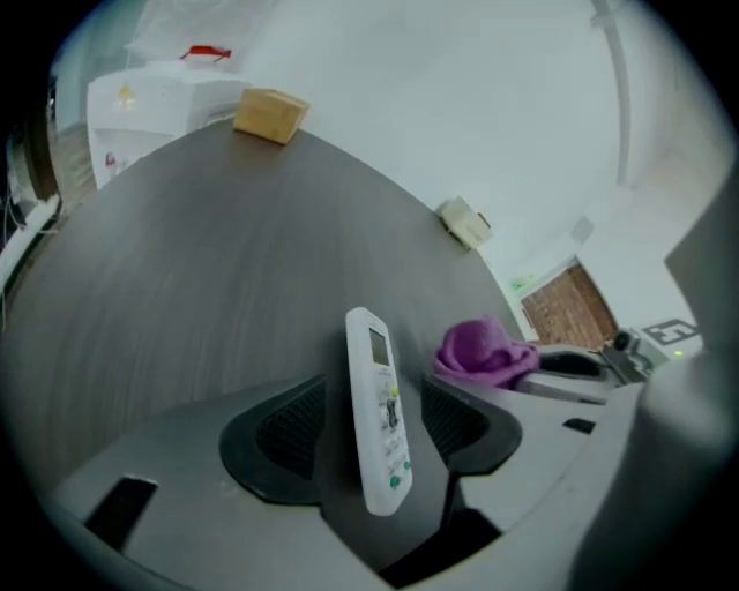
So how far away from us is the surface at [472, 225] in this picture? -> 59.4 centimetres
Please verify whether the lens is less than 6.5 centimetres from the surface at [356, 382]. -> no
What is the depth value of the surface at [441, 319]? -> 24.0 centimetres
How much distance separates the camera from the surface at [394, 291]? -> 20.6 centimetres
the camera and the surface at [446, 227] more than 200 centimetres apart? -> no
